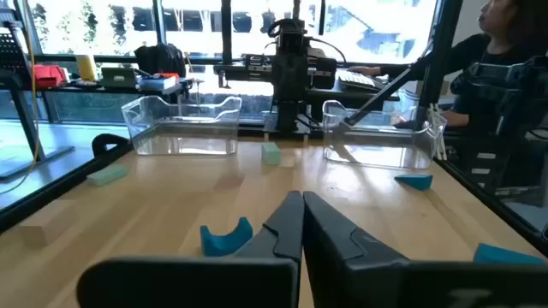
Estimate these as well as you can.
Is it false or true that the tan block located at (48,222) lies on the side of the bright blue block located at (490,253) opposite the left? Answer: false
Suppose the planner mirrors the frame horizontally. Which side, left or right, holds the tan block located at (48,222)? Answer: right
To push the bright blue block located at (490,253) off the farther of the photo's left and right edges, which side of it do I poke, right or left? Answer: right
